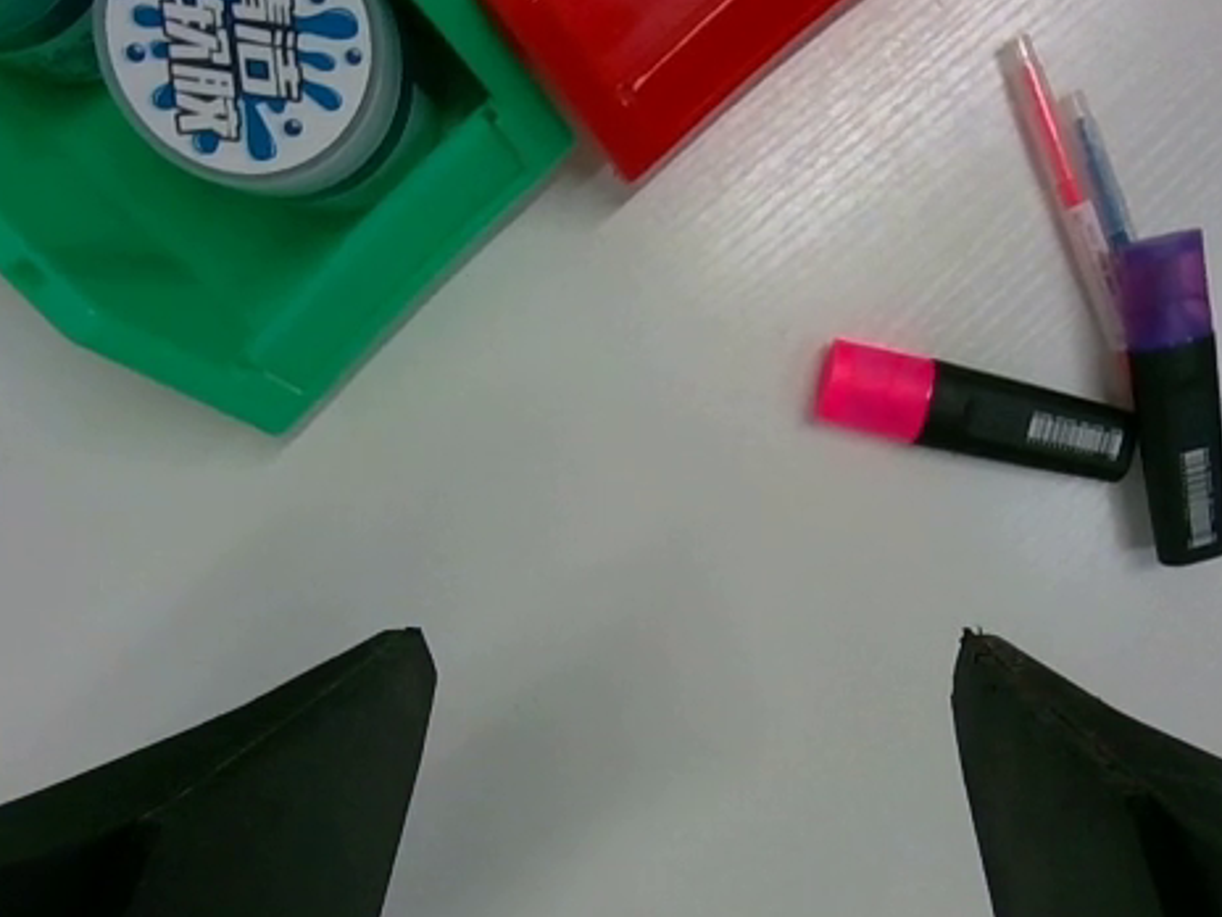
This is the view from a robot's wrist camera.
Question: Compared to 1 cm, is the purple highlighter seen at <1168, 288> wider?
[A] No
[B] Yes
Answer: [B]

Question: camera to the purple highlighter seen at <1168, 288> distance pls
[A] 31 cm
[B] 9 cm
[C] 17 cm
[D] 5 cm
Answer: [A]

Question: The purple highlighter seen at <1168, 288> — how long is it?
[A] 22 cm
[B] 10 cm
[C] 48 cm
[D] 104 cm
Answer: [B]

Question: depth from camera for the pink-capped highlighter seen at <886, 393>
[A] 32 cm
[B] 59 cm
[C] 206 cm
[D] 110 cm
Answer: [A]

Question: 5 cm: is the pink-capped highlighter seen at <886, 393> wider than that?
[A] Yes
[B] No
Answer: [B]

